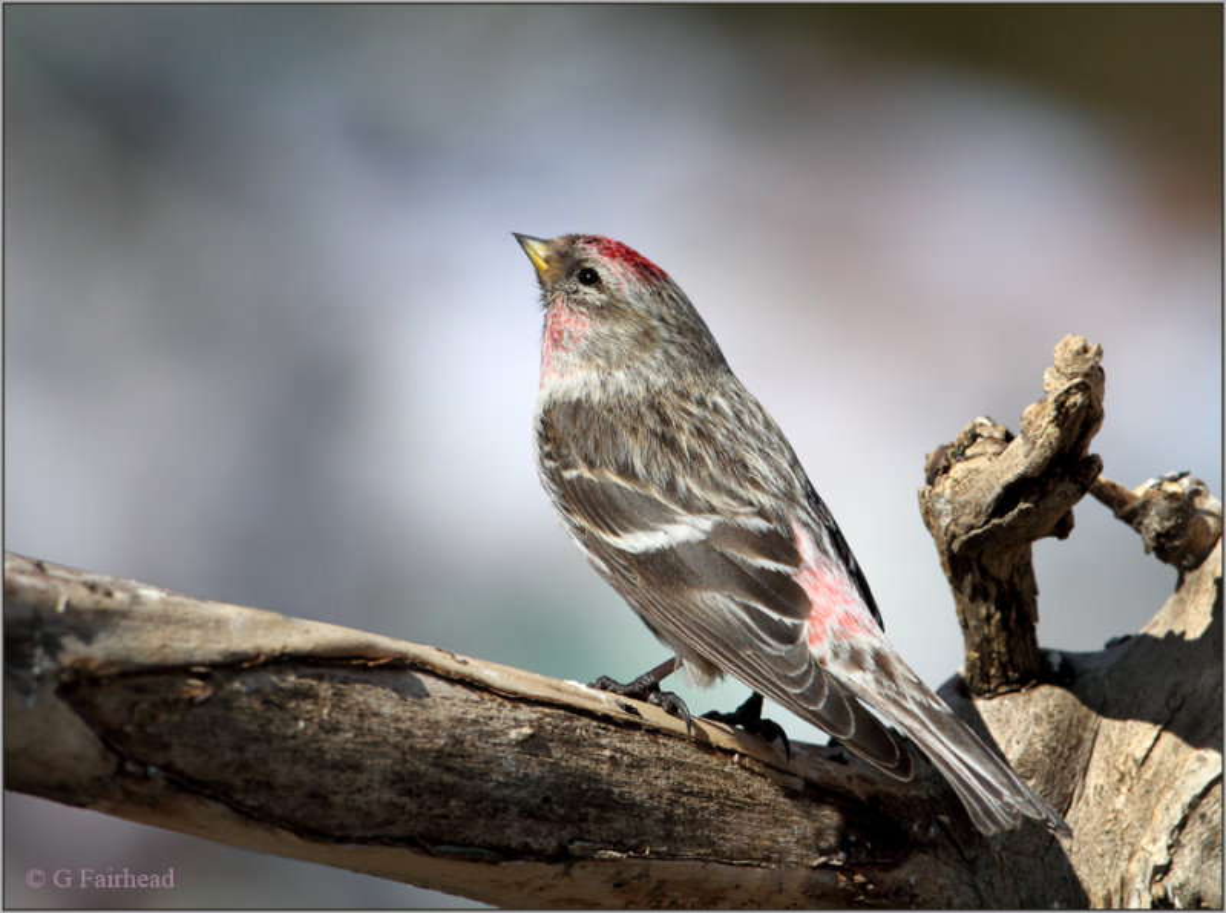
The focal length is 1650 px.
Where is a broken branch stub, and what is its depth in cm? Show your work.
Pixel: (1012, 513)
Edges: (969, 688), (1067, 336)
Size in pixels = √((1067 - 969)² + (688 - 336)²) = 365 px
Physical size ≈ 5.5 cm
Depth = focal length · physical size / size in pixels = 1650 · 5.5 / 365 = 24.9 cm
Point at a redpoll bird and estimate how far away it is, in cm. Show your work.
Pixel: (722, 524)
Edges: (520, 235), (984, 832)
Size in pixels = √((984 - 520)² + (832 - 235)²) = 756 px
Physical size ≈ 12.7 cm
Depth = focal length · physical size / size in pixels = 1650 · 12.7 / 756 = 27.7 cm
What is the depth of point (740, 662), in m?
0.25
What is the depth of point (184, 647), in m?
0.20
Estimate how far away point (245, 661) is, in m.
0.20
